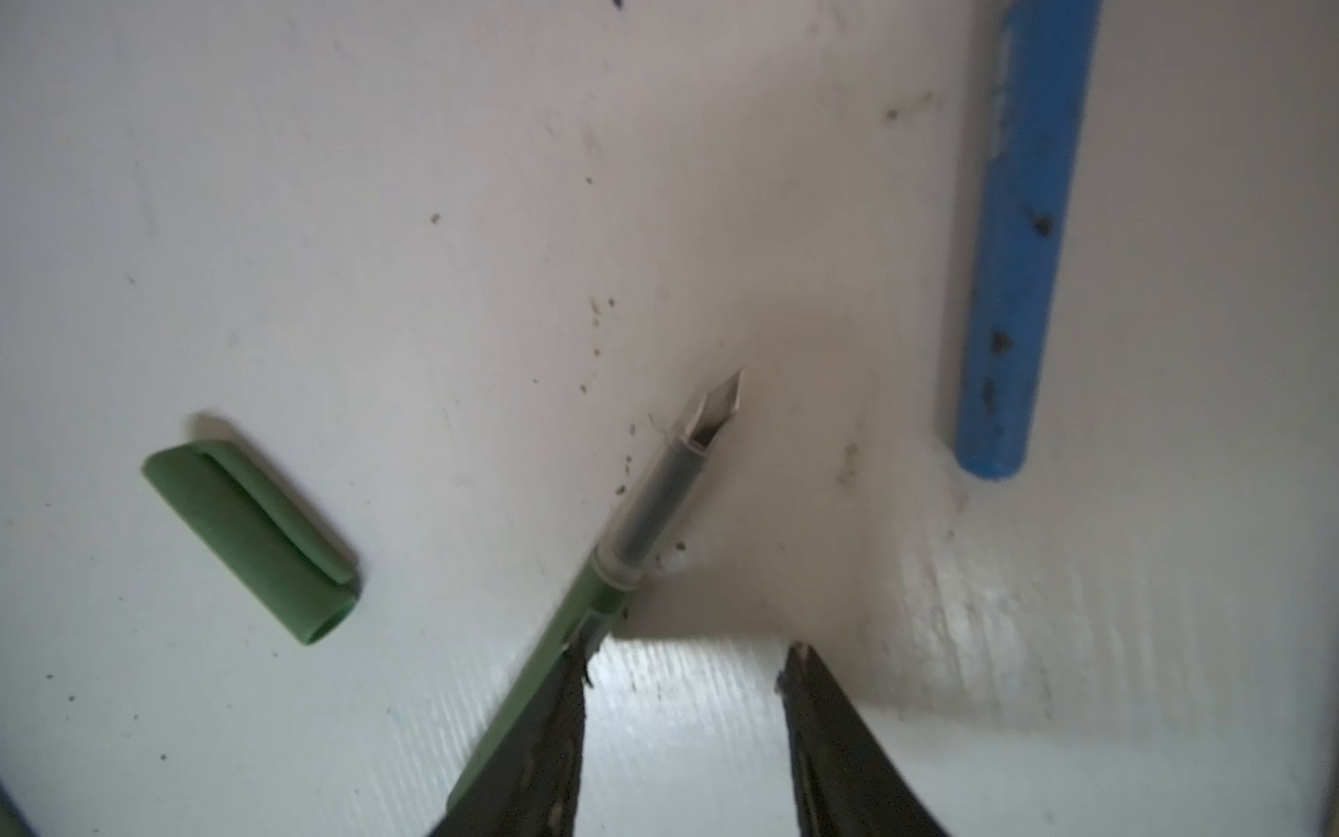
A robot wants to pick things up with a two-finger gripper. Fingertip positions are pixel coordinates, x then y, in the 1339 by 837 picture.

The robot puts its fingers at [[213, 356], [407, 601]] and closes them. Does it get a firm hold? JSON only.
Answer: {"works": false, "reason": "misses"}

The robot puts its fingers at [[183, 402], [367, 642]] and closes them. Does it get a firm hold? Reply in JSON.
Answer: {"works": true}

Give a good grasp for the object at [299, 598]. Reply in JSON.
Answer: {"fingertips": [[157, 384], [384, 670]]}

